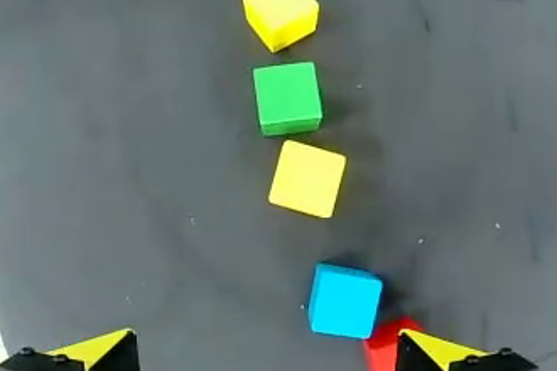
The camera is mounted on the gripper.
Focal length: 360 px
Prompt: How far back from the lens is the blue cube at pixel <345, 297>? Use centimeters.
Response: Around 16 centimeters.

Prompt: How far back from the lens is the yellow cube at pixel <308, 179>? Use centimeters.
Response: Around 16 centimeters.

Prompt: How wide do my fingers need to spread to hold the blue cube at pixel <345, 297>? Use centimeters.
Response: Around 3 centimeters.

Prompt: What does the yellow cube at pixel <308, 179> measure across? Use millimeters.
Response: Around 30 millimeters.

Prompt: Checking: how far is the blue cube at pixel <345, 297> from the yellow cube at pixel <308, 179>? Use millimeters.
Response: Around 58 millimeters.

